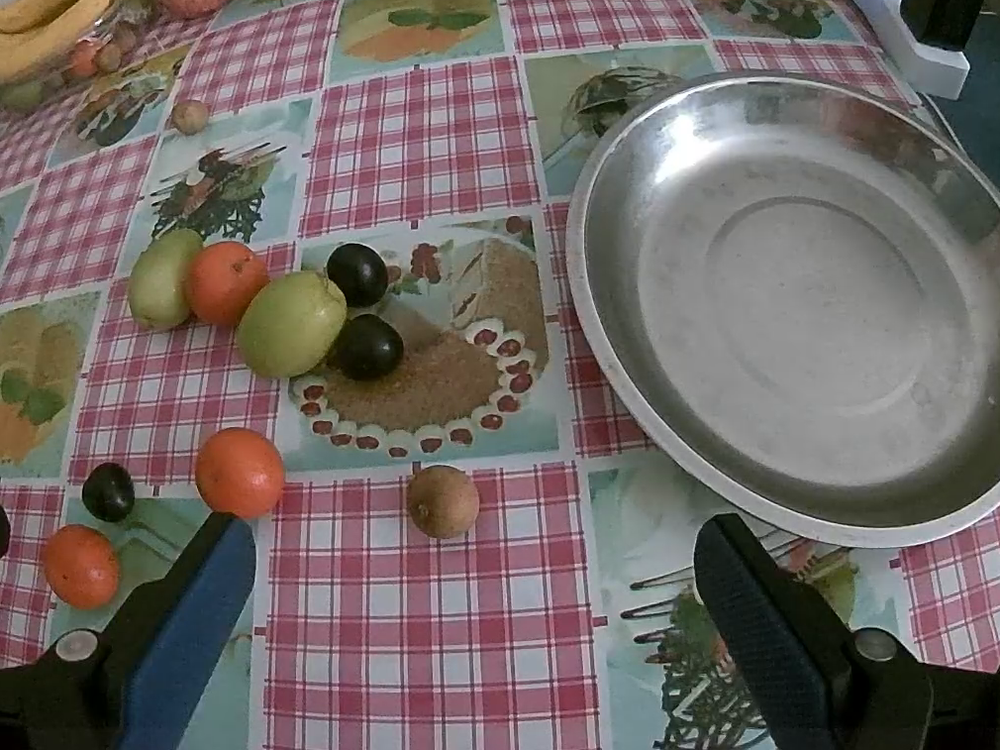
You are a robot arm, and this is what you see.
width across the brown fruit at column 443, row 498: 2.5 cm
direct distance the steel plate at column 817, row 306–the brown fruit at column 443, row 498: 18.4 cm
greater camera distance (the steel plate, the brown fruit at column 443, row 498): the steel plate
